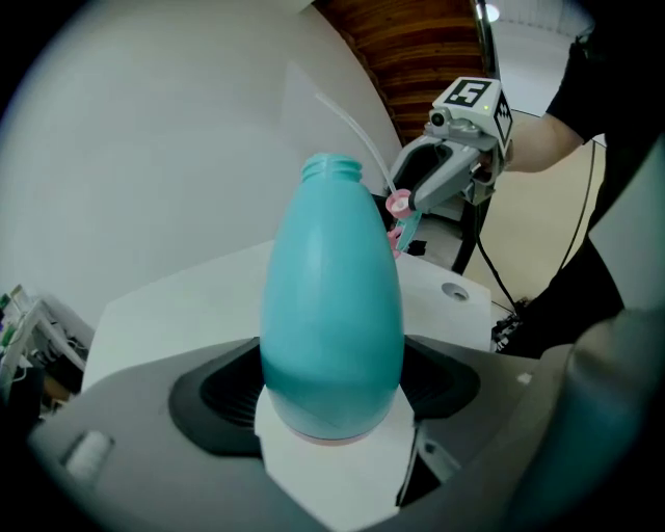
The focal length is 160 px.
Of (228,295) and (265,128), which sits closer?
(228,295)

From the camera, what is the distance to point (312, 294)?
0.055 meters

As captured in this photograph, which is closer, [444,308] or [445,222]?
[444,308]

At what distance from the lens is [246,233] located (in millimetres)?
989

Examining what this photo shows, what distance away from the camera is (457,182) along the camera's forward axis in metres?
0.126

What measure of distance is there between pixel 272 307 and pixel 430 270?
413mm

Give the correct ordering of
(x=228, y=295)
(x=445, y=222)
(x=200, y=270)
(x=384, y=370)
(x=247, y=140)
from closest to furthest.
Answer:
(x=384, y=370) < (x=228, y=295) < (x=200, y=270) < (x=247, y=140) < (x=445, y=222)

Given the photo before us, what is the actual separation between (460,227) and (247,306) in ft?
13.550

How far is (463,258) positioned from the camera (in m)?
1.480

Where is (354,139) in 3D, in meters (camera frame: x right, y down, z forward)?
(0.229, -1.227, 1.306)

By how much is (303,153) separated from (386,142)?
4.279 feet

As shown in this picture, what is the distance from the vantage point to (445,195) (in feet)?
0.443

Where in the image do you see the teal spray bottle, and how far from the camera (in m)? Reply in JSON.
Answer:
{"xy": [330, 313], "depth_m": 0.053}

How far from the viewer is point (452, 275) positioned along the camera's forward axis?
13.51 inches

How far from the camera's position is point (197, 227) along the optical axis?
0.757 m

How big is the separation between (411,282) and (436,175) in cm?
25.1

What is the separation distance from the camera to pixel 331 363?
0.051 metres

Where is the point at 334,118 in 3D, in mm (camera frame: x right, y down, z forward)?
(20, -1235, 1054)
